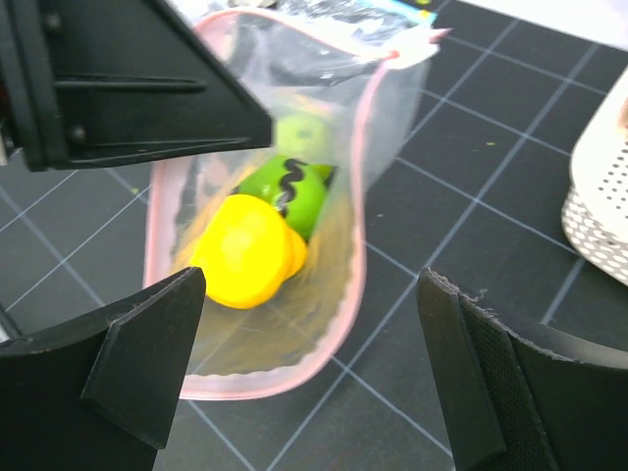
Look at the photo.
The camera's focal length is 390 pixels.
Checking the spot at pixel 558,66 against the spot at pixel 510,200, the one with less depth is the spot at pixel 510,200.
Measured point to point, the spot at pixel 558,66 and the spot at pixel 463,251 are 296 mm apart.
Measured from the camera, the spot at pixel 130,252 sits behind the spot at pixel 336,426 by 106 mm.
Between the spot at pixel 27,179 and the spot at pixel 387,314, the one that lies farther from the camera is the spot at pixel 27,179.
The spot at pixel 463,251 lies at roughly 370 mm from the camera.
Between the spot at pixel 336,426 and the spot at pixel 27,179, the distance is 484 mm.
